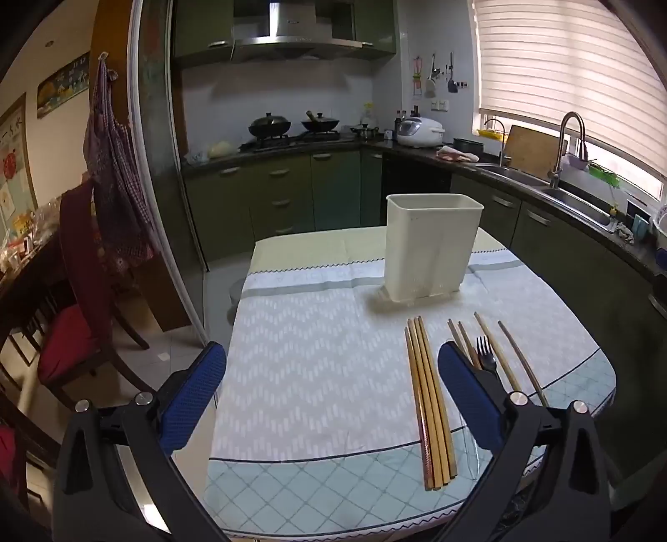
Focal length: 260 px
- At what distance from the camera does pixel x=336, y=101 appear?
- 1.986 m
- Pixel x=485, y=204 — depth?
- 0.953 m
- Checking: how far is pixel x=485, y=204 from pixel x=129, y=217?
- 1.552 m
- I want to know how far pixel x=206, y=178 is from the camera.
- 1.447 m
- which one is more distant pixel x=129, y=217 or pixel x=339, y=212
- pixel x=339, y=212
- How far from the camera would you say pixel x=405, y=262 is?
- 0.356 m
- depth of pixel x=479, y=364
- 0.286 m
